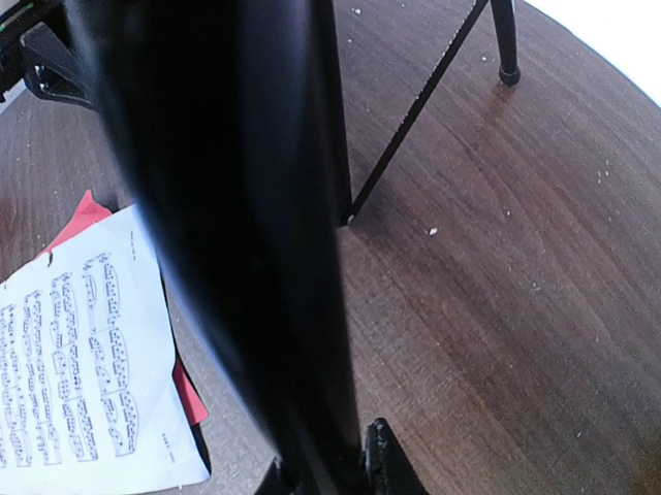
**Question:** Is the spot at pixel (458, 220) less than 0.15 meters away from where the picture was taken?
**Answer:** nope

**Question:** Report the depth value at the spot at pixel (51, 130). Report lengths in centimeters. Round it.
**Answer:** about 32 centimeters

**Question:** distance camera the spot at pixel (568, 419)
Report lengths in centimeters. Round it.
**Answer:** about 16 centimeters

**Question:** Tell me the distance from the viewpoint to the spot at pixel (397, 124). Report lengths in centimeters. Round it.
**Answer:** about 24 centimeters

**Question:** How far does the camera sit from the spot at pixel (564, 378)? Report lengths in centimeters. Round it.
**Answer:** about 17 centimeters

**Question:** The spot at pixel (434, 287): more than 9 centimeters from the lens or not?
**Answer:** yep

